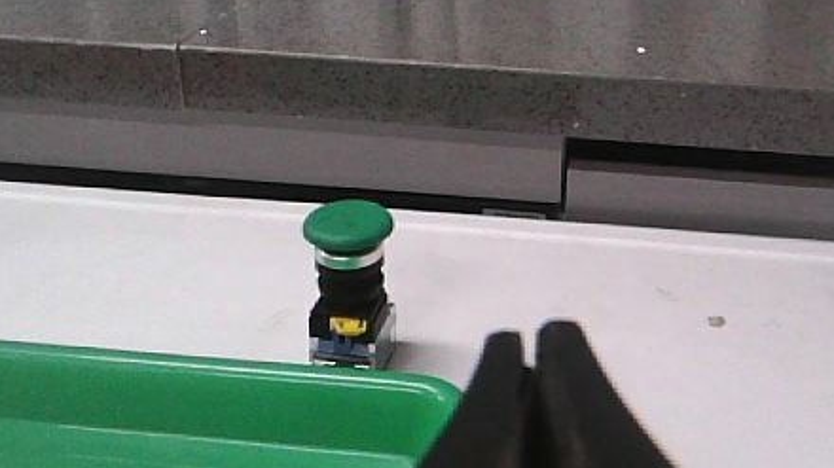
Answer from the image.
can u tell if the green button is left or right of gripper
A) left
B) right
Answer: A)
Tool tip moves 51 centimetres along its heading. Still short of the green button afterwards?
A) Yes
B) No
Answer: B)
